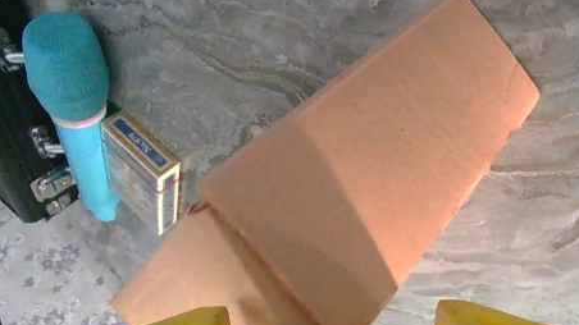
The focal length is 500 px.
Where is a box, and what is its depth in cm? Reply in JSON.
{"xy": [322, 211], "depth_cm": 10.1}
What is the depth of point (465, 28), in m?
0.14
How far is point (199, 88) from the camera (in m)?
0.27
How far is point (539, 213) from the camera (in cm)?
17.4
